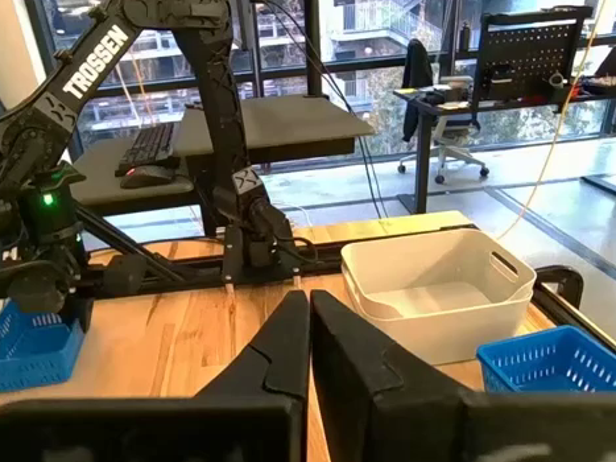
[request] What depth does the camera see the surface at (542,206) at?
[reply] 3.04 metres
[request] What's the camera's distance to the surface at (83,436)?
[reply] 0.03 metres
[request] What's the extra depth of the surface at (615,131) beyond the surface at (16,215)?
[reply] 3.49 metres
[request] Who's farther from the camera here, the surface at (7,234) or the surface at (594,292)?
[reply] the surface at (594,292)
